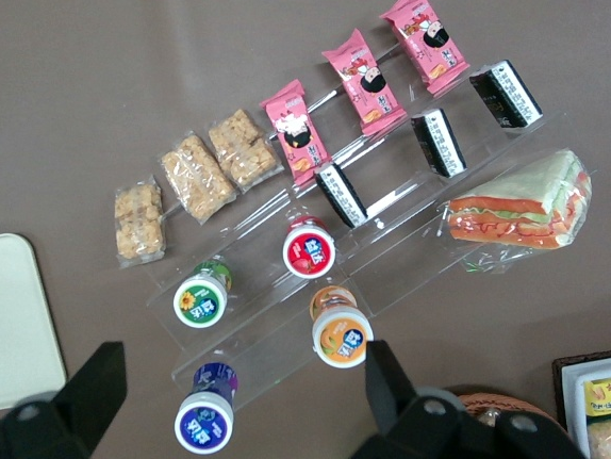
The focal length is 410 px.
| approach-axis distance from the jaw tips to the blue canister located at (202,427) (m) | 0.21 |
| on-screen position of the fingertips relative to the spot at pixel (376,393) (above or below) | above |
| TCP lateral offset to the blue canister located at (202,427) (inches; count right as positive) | -2 |
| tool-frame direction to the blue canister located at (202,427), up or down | down |
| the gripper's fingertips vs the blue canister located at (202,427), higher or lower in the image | higher |
